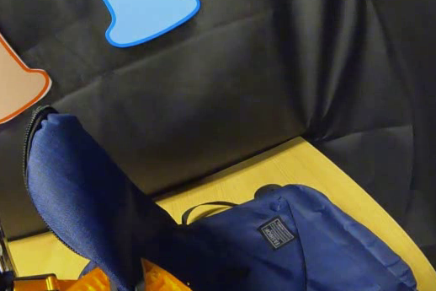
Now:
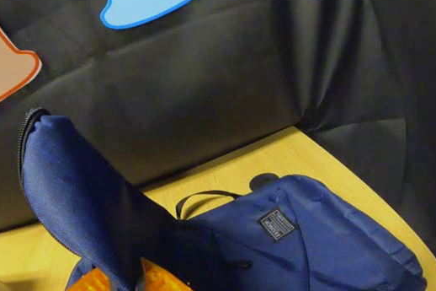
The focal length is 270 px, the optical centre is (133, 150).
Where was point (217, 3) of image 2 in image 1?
[219, 17]
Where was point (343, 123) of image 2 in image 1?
[350, 132]
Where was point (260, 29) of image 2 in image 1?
[263, 41]
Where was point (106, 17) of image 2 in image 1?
[111, 35]
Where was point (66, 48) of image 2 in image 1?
[74, 66]
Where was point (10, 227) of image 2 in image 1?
[25, 235]
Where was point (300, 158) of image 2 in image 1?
[305, 169]
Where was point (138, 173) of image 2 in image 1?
[147, 185]
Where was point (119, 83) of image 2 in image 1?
[126, 99]
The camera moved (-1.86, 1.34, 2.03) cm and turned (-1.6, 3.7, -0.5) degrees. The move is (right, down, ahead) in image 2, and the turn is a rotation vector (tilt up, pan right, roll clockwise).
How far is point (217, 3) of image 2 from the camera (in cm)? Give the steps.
In image 1: (219, 17)
Lens distortion: too large to triangulate
Estimated depth ≈ 38.3 cm
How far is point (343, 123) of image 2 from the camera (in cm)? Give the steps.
In image 1: (350, 132)
Lens distortion: too large to triangulate
Estimated depth ≈ 49.8 cm
